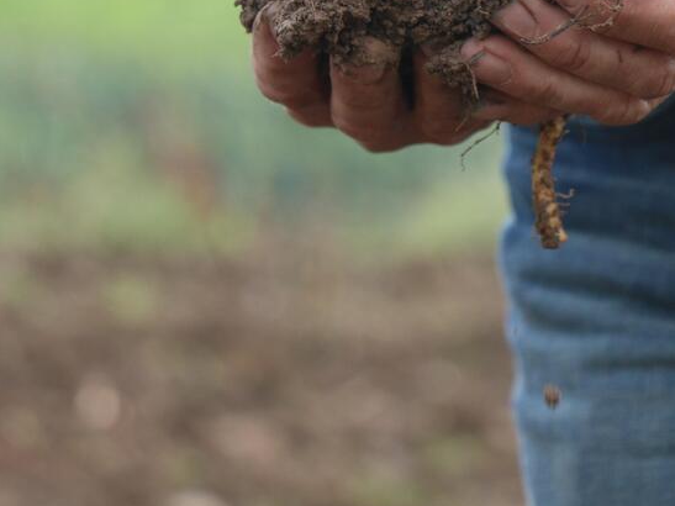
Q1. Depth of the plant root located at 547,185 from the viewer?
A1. 77.7 centimetres

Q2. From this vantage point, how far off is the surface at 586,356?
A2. 84.9 centimetres

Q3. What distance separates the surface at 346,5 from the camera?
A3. 71.4 centimetres

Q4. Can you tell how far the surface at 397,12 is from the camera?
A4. 72.7 centimetres

